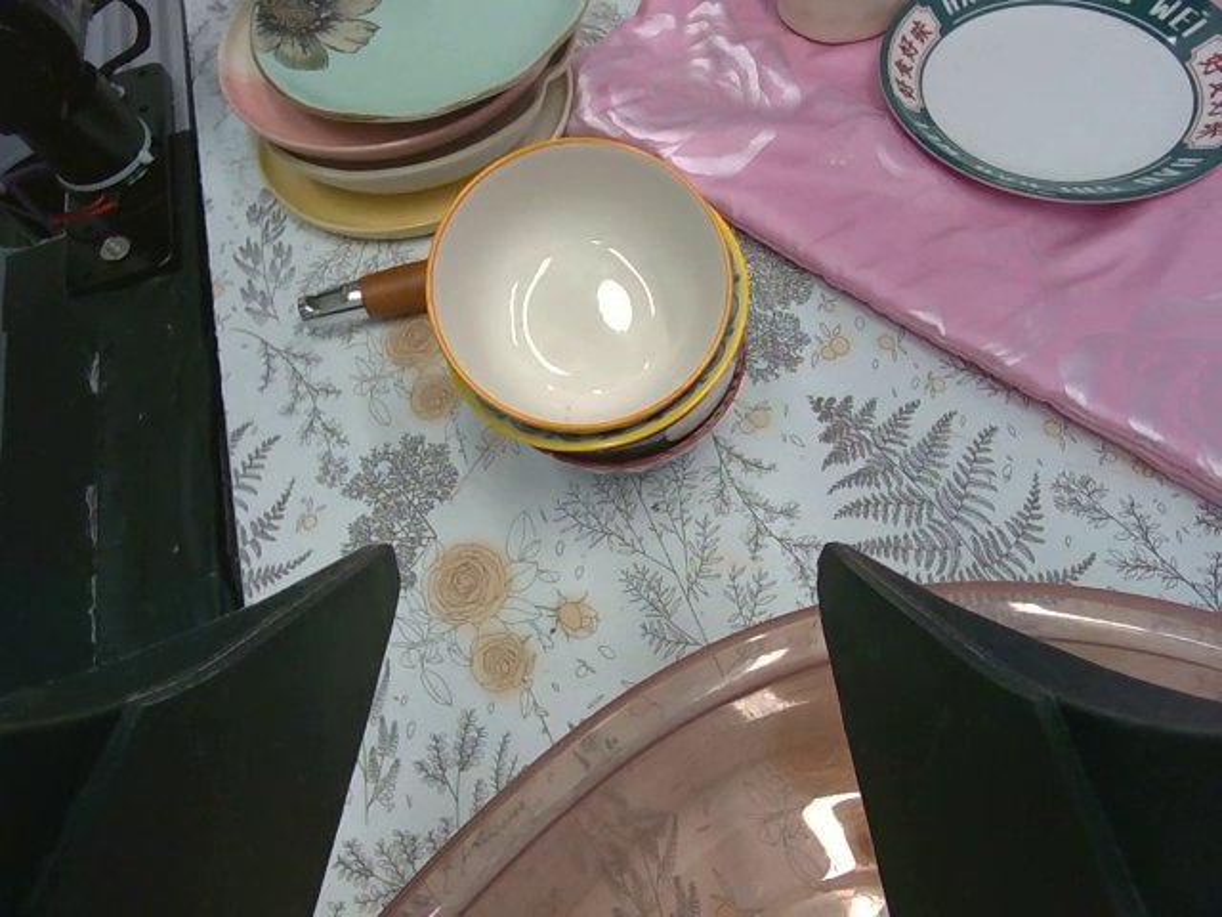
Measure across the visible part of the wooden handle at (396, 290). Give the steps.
Real size ~ 2.5 cm
Edge pixels: (392, 268), (401, 315)
Apparent size = sqrt((401 - 392)**2 + (315 - 268)**2) = 48 px
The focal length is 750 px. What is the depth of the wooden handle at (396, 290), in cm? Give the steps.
Distance from the camera = focal length * real size / apparent size = 750 * 2.5 / 48 = 39.1 cm
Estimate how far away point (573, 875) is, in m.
0.299
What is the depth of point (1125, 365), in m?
0.346
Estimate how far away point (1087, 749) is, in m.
0.064
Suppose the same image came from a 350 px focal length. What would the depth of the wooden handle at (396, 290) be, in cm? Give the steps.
Distance from the camera = focal length * real size / apparent size = 350 * 2.5 / 48 = 18.2 cm
